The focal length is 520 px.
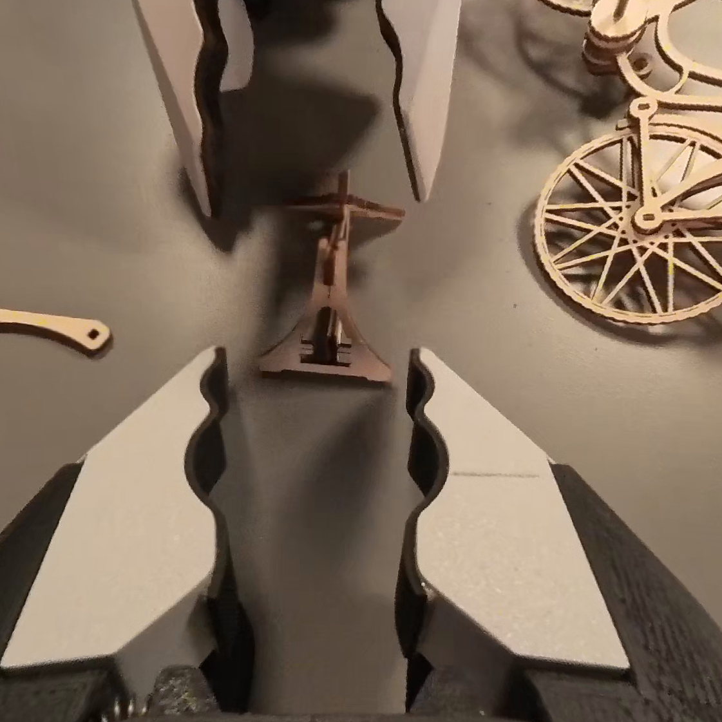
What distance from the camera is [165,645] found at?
0.062m

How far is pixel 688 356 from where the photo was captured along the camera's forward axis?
0.561 feet

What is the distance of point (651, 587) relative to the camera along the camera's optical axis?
0.237ft

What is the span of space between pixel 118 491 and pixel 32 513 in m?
0.013

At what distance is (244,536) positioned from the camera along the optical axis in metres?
0.140

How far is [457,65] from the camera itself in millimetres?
217

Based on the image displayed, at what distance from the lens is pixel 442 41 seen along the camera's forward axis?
149 millimetres

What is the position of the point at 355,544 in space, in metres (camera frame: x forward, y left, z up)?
(0.141, 0.003, -0.052)

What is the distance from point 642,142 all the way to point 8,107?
0.227m

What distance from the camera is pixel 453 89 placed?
0.211 meters

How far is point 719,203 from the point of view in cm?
19.2

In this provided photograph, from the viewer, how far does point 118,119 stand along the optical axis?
0.646 feet

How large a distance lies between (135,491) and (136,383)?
0.081 m

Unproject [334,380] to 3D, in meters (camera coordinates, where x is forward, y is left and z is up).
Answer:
(0.160, 0.009, -0.007)

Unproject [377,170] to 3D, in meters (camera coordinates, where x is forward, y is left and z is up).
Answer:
(0.194, -0.004, 0.067)
